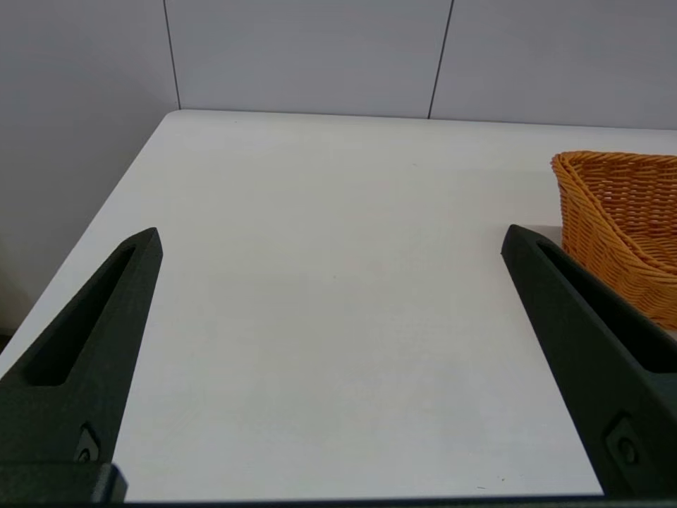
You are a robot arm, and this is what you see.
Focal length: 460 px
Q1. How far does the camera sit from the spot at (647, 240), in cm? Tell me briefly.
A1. Depth: 50.6cm.

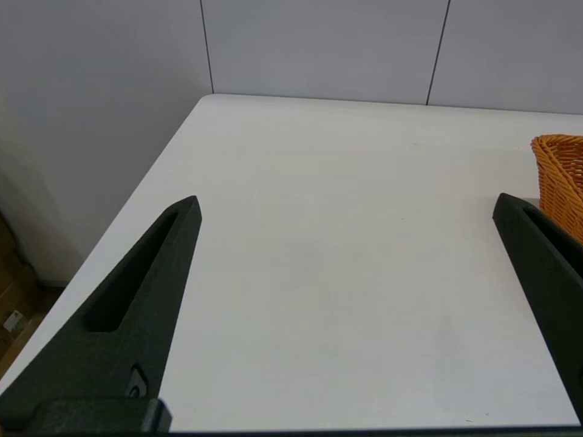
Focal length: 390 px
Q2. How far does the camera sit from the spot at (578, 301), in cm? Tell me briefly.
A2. Depth: 7.9cm.

